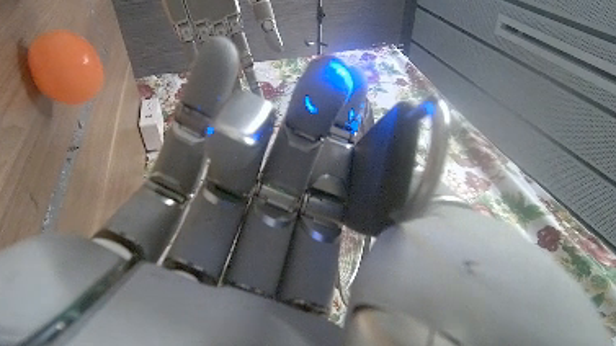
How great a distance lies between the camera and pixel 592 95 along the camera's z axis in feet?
4.41

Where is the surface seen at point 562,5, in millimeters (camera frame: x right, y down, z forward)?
(927, -560, 1410)

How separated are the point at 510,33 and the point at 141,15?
1814 millimetres

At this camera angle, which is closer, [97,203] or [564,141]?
[97,203]

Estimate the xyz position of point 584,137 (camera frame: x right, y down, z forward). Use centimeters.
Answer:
(100.0, -11.4, 137.6)

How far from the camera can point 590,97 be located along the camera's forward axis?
134.8 cm

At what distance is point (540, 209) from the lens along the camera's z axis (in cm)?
73.0

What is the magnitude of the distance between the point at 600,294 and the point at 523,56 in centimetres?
123.1

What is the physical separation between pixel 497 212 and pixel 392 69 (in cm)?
56.8

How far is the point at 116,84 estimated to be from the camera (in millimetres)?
776

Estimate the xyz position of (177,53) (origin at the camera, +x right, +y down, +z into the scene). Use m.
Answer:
(-0.761, -0.637, 2.137)

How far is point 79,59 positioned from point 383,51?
3.338 ft

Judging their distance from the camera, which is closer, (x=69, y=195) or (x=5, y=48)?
(x=5, y=48)

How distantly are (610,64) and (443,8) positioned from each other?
89.9 centimetres

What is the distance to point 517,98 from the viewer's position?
5.325 feet

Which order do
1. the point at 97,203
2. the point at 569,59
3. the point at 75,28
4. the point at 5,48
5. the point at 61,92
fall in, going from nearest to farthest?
the point at 5,48 < the point at 61,92 < the point at 97,203 < the point at 75,28 < the point at 569,59

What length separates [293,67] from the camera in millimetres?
1217

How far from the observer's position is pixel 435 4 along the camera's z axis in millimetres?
2049

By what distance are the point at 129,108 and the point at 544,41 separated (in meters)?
1.51

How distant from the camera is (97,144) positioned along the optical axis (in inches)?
22.82

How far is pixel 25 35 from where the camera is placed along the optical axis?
41.5cm

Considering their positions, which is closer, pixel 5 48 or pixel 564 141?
pixel 5 48

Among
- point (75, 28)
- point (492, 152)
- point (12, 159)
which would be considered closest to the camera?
point (12, 159)
